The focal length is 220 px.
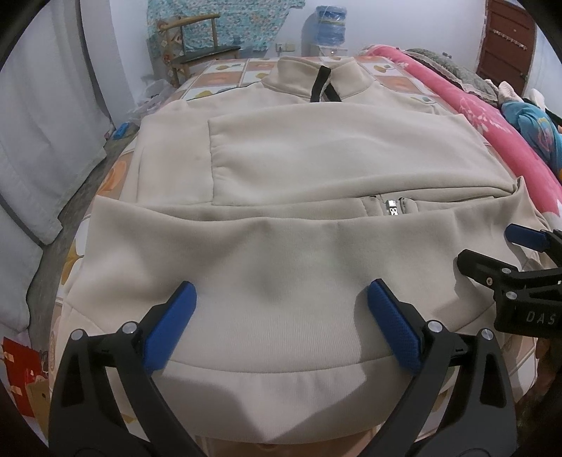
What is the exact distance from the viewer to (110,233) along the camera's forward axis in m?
0.10

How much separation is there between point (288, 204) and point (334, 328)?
0.08 metres

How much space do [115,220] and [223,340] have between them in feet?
0.32

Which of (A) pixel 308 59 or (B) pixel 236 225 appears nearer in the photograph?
(B) pixel 236 225

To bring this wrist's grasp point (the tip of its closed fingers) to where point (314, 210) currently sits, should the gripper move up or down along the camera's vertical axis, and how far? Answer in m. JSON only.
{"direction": "up", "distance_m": 0.043}

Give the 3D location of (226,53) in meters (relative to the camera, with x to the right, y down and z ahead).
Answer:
(-0.358, -1.080, 1.009)

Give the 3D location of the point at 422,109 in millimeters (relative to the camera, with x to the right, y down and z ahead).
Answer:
(230, -190, 264)

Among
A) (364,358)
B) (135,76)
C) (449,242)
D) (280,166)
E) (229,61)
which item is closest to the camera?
(364,358)

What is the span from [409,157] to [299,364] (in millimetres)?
197

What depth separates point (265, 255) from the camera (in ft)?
0.40

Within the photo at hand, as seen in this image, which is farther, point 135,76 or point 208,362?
point 135,76

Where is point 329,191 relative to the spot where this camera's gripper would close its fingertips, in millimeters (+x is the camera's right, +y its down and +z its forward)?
(30, -56, 6)

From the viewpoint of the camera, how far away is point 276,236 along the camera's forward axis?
0.12 meters

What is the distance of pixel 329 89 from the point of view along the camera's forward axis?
25.6 centimetres

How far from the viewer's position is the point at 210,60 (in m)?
1.00

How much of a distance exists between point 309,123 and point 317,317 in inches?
6.91

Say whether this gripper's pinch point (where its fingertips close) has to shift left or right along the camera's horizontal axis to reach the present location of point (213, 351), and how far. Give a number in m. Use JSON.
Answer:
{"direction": "left", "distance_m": 0.037}

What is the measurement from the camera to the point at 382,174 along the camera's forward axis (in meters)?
0.16

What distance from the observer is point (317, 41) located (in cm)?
130.8

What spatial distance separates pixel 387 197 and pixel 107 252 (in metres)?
0.19

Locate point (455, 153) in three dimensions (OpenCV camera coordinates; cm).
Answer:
(19.7, -8.0, 17.7)

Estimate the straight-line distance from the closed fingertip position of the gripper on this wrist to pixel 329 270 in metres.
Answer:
0.03

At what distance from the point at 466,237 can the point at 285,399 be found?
6.60 inches

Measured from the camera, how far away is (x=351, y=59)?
25.3 cm

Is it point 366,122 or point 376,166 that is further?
point 366,122

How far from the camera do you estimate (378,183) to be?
0.14 meters

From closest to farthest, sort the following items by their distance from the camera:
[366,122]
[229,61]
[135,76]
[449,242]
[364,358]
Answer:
1. [364,358]
2. [449,242]
3. [366,122]
4. [229,61]
5. [135,76]
